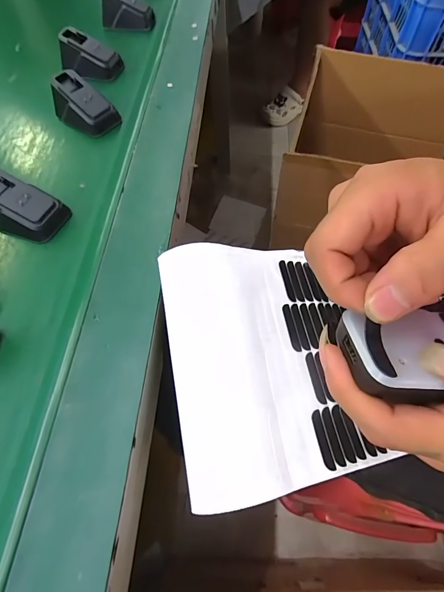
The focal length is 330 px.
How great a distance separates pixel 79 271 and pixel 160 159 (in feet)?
0.45

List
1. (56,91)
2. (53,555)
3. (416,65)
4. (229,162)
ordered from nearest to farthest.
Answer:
(53,555) → (56,91) → (416,65) → (229,162)

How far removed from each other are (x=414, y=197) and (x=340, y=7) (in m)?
1.34

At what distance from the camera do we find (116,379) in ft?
0.78

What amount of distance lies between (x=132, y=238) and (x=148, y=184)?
0.06 meters

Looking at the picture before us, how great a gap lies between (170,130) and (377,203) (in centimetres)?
28.2

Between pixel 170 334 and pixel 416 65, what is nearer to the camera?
pixel 170 334

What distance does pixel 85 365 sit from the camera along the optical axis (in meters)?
0.24

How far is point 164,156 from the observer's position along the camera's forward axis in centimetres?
33.2

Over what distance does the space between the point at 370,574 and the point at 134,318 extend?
2.247 ft

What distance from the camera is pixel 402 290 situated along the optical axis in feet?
0.45

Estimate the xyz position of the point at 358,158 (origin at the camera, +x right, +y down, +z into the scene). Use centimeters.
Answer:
(37.7, -38.0, 87.0)

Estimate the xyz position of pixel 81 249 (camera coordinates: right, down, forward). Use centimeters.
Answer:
(-12.1, -4.2, 29.8)

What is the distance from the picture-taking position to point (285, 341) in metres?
0.25

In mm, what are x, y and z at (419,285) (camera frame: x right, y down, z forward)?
(82, -5, 135)

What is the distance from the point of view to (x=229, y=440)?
0.21 m

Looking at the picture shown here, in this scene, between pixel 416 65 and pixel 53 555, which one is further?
pixel 416 65

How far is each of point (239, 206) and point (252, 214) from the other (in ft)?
0.18

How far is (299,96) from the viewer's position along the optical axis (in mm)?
1360

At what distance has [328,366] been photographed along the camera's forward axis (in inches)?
6.22

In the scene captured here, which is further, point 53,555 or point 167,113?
point 167,113

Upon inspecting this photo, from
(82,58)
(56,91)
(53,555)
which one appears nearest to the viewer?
(53,555)

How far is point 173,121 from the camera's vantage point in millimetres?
359
